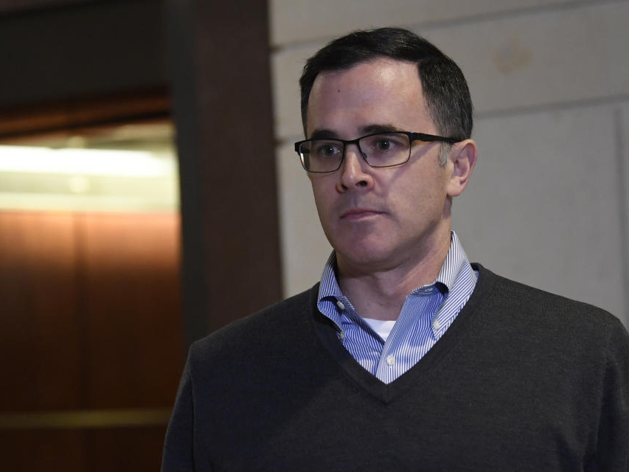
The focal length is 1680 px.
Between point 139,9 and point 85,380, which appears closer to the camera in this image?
point 139,9

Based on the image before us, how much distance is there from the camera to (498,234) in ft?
17.9

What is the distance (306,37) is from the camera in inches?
232

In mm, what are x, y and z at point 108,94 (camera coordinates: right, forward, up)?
(-806, 6563, 554)

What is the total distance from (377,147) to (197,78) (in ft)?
9.89

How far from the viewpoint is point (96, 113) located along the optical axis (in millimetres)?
6934

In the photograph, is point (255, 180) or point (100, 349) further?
point (100, 349)

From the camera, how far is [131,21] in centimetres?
643

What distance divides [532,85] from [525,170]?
277 mm

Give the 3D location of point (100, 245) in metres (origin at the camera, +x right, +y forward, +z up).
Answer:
(-1.21, 9.49, -0.06)

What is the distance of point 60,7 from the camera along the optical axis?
21.6ft

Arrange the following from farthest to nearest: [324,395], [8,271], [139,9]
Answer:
[8,271]
[139,9]
[324,395]

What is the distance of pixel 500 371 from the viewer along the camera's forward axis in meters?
2.91

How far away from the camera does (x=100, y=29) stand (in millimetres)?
6497

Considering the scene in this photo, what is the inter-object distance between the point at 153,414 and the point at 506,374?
22.0ft

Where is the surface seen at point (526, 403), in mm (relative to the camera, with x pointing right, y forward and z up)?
(355, 2829, -282)

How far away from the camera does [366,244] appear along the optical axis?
10.1 ft

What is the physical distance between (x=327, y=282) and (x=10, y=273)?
6164 millimetres

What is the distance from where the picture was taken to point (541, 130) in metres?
5.39

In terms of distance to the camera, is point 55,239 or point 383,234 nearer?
point 383,234

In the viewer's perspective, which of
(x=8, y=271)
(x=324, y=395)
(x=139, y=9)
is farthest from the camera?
(x=8, y=271)

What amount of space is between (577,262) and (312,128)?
228cm

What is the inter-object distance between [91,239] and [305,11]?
386 cm
